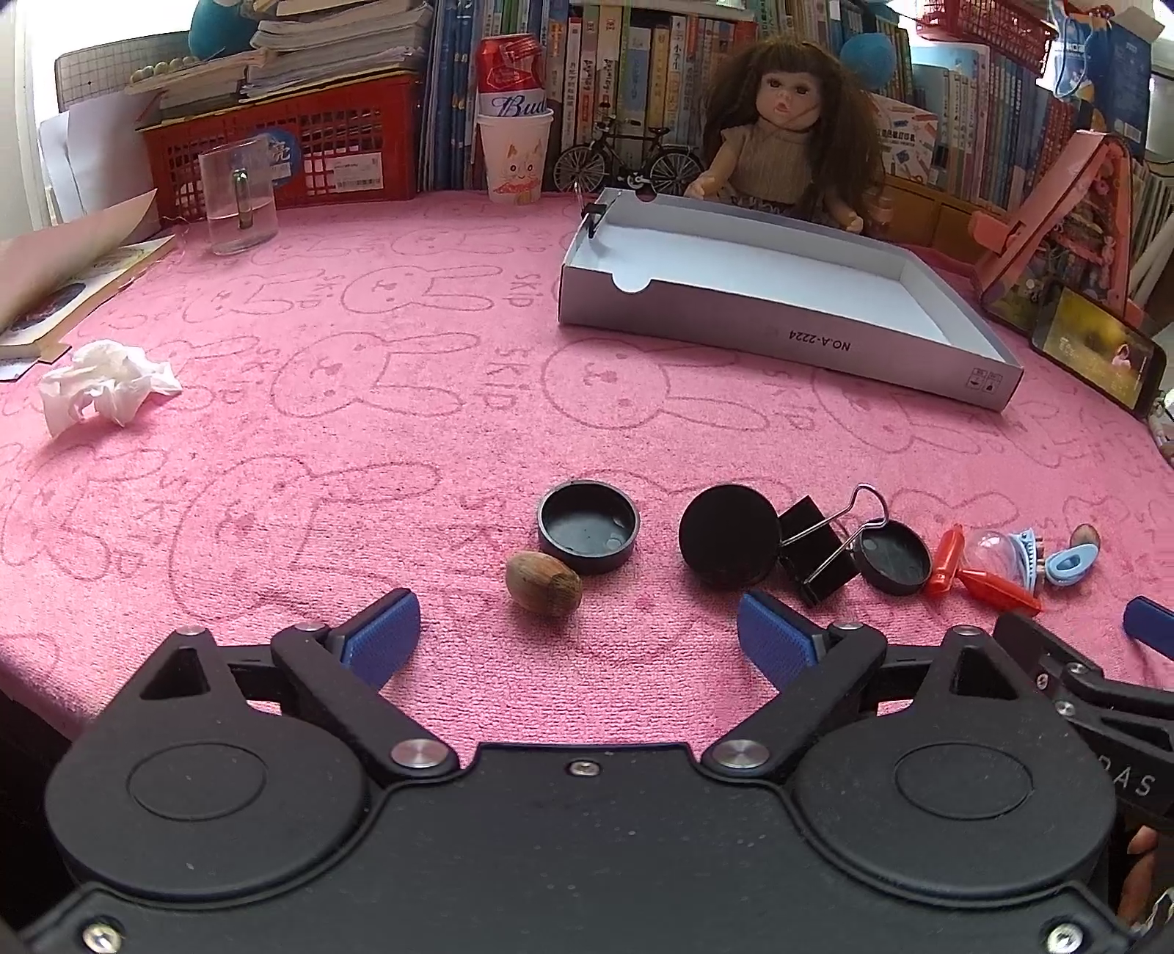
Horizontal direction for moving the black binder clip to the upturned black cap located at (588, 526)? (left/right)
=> left
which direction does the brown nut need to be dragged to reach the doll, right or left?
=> right
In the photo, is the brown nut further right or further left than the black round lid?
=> left
